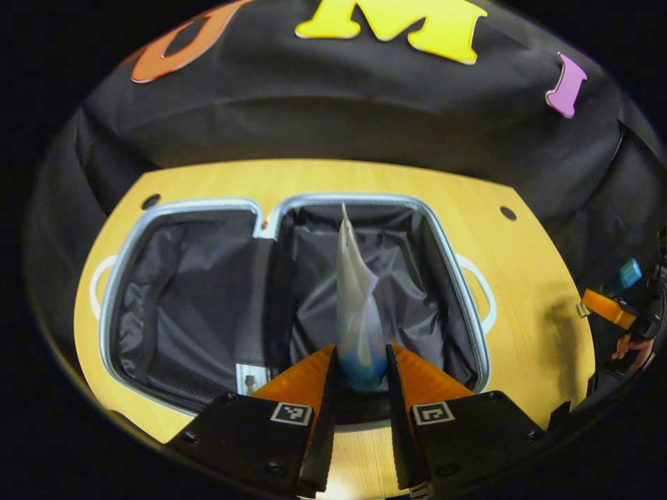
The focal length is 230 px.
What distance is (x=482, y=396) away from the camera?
5.4 cm

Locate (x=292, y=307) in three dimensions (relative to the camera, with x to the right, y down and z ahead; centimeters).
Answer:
(-4.6, 7.2, 23.3)

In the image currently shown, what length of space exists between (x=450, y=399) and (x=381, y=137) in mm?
483

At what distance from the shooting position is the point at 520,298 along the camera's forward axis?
0.267 meters

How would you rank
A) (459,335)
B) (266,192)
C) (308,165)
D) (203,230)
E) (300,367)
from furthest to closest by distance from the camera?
(308,165) > (266,192) > (203,230) > (459,335) > (300,367)

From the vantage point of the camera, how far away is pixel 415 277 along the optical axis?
10.59 inches

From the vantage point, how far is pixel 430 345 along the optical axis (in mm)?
211

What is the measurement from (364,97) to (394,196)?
9.55 inches

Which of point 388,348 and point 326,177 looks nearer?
point 388,348

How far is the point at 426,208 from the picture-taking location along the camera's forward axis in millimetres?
275

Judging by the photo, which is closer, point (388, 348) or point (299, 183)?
point (388, 348)

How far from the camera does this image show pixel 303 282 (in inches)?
10.22

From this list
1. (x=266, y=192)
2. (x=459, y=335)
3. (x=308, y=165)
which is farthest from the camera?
(x=308, y=165)

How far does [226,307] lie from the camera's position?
0.198 meters

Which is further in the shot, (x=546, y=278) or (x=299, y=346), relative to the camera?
(x=546, y=278)

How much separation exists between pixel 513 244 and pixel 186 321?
1.860ft

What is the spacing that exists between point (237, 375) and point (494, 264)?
41.0cm

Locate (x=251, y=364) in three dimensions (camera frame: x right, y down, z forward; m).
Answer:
(-0.071, 0.105, 0.149)

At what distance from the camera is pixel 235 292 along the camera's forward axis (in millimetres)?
204

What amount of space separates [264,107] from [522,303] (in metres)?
0.626

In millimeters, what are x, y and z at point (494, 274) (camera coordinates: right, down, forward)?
(269, 48, 298)

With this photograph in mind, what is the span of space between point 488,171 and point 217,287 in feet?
2.168

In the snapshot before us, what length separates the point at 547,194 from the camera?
43.9 cm
